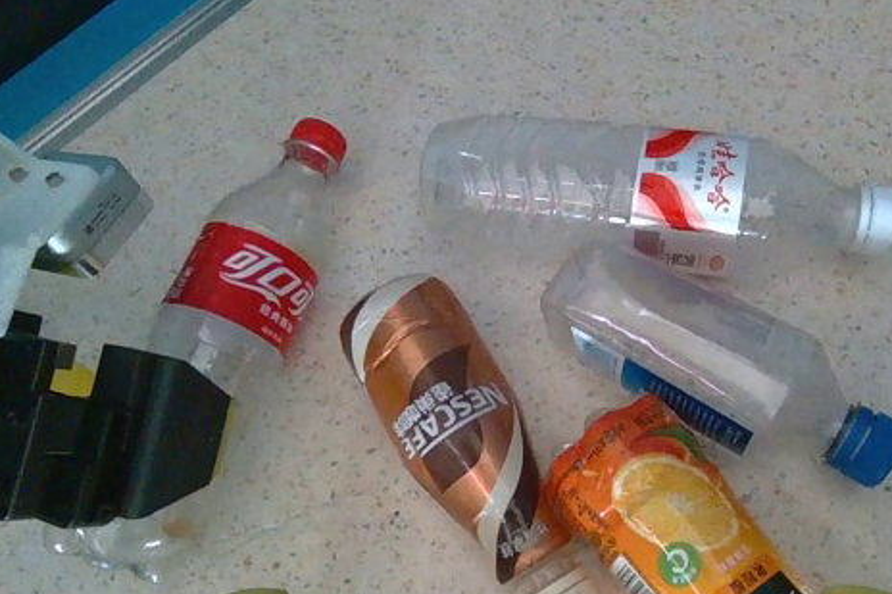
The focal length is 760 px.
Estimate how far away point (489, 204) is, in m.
0.367
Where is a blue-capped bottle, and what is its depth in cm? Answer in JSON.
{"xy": [702, 358], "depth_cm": 31.7}
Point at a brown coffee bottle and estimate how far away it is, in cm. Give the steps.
Location: (446, 435)
Edge pixels: (423, 485), (525, 431)
Apparent span = √((525 - 423)² + (485 - 431)²) = 115 px
Real span ≈ 4.8 cm
Distance = focal length · real span / apparent span = 760 · 4.8 / 115 = 31.7 cm
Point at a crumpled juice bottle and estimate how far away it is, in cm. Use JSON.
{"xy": [683, 552], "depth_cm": 27.5}
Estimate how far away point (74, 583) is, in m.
0.356
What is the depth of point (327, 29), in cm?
49.7
